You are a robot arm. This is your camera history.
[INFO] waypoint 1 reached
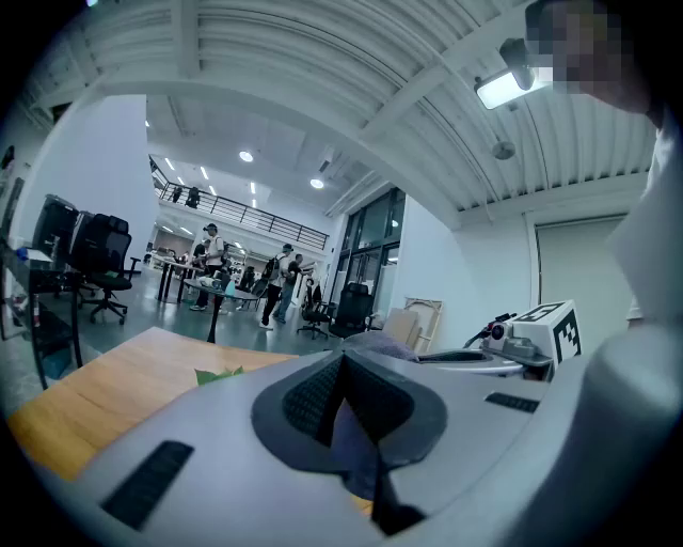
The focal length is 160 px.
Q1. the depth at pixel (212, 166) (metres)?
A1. 5.07m

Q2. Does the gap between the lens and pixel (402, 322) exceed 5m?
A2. No

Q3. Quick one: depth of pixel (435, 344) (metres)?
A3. 2.07m

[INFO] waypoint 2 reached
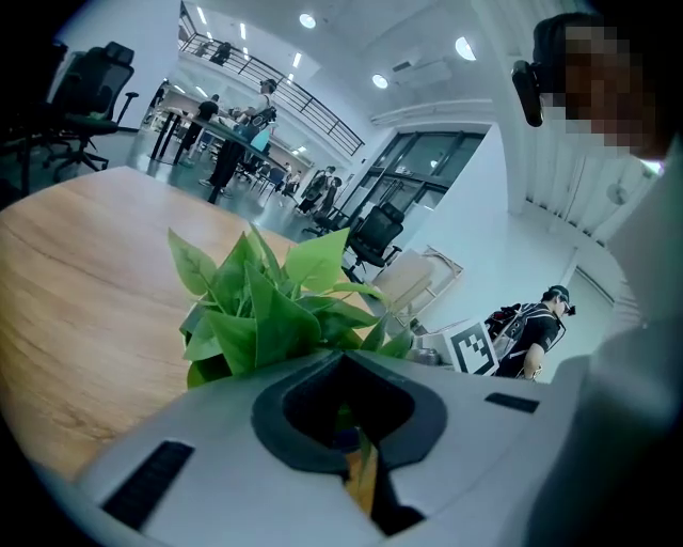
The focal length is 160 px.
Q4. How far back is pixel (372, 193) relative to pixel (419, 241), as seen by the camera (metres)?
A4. 1.84m

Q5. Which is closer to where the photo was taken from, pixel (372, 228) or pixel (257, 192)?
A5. Pixel (372, 228)

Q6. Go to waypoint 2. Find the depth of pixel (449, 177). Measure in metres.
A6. 2.93m

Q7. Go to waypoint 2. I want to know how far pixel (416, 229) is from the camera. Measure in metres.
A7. 3.17m

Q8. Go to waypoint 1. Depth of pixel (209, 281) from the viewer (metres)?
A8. 1.26m

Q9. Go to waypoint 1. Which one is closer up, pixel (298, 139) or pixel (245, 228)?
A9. Pixel (298, 139)

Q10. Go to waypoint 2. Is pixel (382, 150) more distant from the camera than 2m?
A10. Yes

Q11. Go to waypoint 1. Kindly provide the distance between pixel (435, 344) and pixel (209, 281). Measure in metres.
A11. 2.92m

